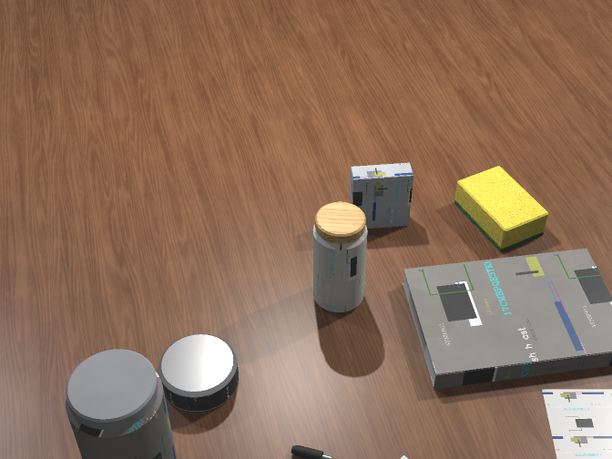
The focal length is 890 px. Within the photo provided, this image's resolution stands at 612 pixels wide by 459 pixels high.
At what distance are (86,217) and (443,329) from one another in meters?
0.496

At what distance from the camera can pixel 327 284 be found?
1.026m

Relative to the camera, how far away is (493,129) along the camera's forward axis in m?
1.315

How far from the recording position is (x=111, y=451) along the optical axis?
80.5cm

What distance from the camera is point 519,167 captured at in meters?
1.253

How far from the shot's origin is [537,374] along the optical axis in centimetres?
99.2

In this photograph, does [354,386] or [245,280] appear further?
[245,280]

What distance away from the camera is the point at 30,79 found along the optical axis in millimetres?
1412

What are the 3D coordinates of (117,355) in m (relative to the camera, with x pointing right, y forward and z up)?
(-0.173, 0.829, -0.116)

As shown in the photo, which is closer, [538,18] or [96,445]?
[96,445]

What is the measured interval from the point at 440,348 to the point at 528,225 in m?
0.232

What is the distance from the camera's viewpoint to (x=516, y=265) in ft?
3.541

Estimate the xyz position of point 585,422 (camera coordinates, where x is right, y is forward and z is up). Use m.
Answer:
(0.300, 0.948, -0.207)

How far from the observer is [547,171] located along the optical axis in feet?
4.087

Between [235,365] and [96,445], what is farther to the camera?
[235,365]

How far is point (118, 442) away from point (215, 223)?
42.9 centimetres

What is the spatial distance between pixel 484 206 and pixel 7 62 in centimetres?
80.7
